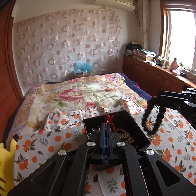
The circle-patterned curtain at <63, 45> has a depth from the camera of 152.6 centimeters.
The scene depth at the cluttered low cabinet at <151, 74> is 136.3 centimeters.
In terms of distance to the camera, between the beads at <152, 119> and the point at <102, 111> the larger belongs to the point at <102, 111>.
Of the box at <118, 119> and the bed at <81, 96>, the one nearer the lens is the box.
